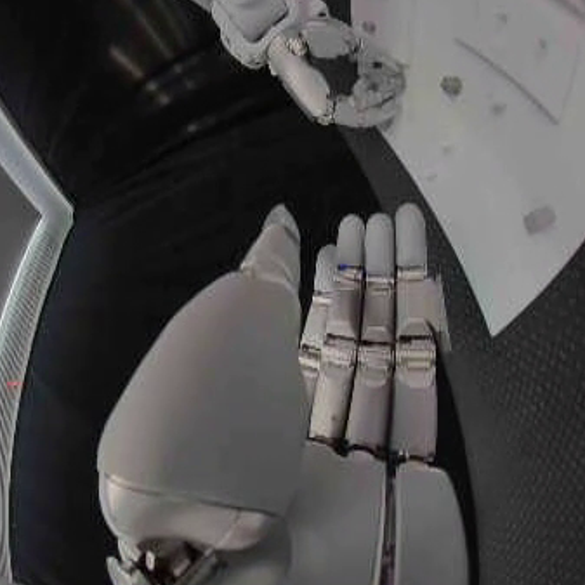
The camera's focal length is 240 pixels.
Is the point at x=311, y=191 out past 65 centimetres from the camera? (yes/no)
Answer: Yes
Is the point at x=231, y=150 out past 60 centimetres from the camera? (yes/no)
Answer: Yes
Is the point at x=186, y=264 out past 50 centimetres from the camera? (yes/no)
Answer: Yes
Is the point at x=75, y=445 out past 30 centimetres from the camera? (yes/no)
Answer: Yes
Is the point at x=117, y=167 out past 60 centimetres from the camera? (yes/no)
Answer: Yes
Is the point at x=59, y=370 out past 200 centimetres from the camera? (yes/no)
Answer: No
